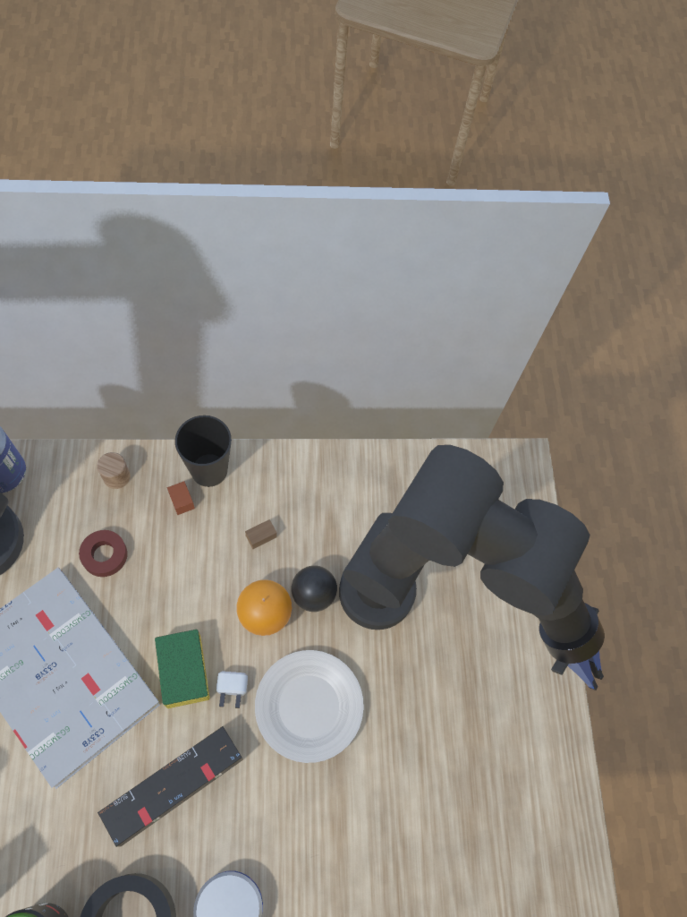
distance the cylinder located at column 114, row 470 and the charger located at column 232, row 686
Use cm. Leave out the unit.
36.4
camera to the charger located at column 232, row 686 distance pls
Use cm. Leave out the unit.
113.4
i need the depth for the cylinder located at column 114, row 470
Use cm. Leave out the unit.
123.0
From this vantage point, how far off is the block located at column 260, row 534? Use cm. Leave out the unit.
123.0
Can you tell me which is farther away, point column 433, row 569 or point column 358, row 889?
point column 433, row 569
